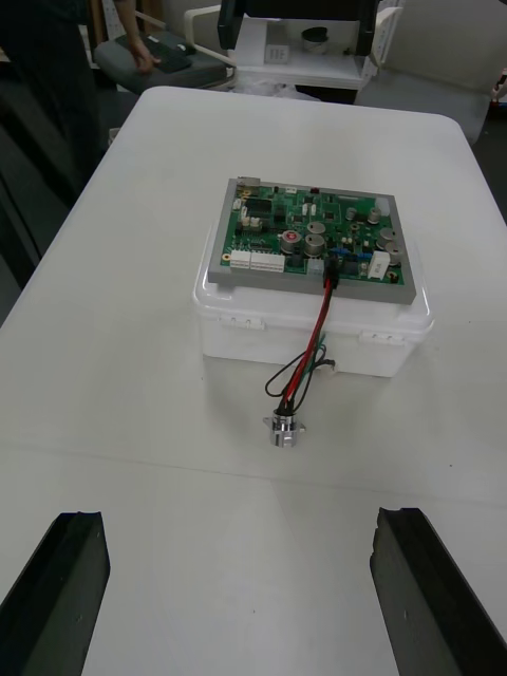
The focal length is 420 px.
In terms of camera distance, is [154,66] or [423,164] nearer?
[423,164]

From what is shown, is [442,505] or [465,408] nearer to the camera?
[442,505]

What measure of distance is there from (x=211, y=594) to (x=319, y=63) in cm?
264.7

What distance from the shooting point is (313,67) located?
225.8cm

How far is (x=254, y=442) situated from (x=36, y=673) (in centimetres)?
36.4

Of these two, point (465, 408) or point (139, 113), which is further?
point (139, 113)

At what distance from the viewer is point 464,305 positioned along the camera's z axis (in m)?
0.57

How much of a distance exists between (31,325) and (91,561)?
1.555 feet

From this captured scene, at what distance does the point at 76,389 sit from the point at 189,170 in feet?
1.53

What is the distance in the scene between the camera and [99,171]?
725 mm

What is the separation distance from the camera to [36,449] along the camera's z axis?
0.41 m

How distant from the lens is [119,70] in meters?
1.57

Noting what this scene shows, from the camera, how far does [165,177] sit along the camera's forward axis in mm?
725

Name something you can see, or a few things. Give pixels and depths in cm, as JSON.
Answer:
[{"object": "board", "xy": [311, 233], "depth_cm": 39.6}, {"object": "plug", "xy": [331, 268], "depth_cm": 37.2}, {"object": "socket", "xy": [283, 429], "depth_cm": 37.9}]

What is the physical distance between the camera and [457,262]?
628 mm

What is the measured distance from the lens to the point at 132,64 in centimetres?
157.6

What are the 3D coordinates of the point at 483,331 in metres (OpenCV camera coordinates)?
(0.309, -0.007, 0.545)

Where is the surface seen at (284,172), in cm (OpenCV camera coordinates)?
(6.3, -30.0, 75.6)
